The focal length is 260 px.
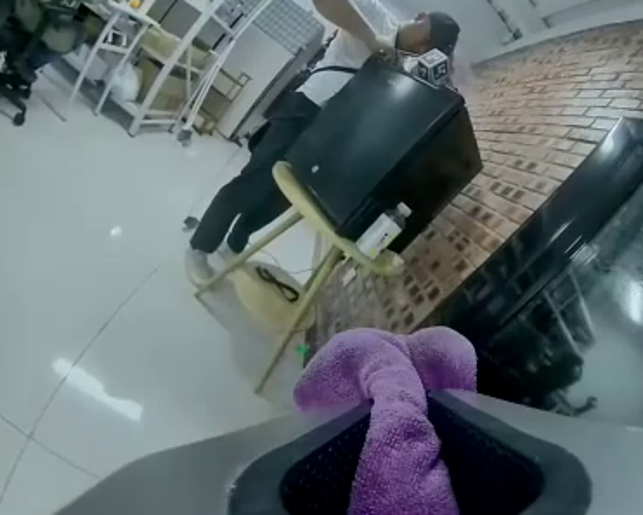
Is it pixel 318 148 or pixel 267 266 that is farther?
pixel 267 266

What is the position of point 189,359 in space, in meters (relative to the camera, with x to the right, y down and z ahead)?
(-0.509, 0.374, 0.956)

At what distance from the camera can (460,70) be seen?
2077 mm

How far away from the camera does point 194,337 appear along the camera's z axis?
1045 millimetres

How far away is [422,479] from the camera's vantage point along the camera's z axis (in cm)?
7.3

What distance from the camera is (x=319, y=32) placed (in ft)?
8.544

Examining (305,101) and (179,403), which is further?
(305,101)

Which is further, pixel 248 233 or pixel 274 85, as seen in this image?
pixel 274 85

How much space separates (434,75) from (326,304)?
1.239m

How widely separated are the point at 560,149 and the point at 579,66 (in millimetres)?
648

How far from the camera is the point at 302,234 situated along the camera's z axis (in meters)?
2.375

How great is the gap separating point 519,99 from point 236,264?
61.50 inches

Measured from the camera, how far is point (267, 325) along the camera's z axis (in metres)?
0.951

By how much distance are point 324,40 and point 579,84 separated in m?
2.983

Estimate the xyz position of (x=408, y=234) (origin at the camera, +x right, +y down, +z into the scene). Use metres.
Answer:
(0.305, -0.082, 0.892)

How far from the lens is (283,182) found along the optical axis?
0.764 metres

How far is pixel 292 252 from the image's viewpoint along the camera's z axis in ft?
6.701

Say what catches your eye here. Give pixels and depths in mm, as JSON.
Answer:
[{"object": "purple cloth", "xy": [399, 474], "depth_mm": 74}]
